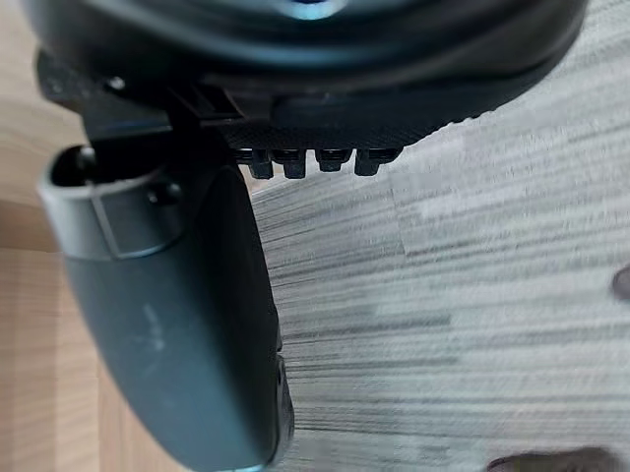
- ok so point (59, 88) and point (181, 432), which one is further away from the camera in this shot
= point (181, 432)
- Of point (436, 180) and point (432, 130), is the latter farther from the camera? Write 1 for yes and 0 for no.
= 0
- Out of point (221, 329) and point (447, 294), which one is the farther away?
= point (447, 294)
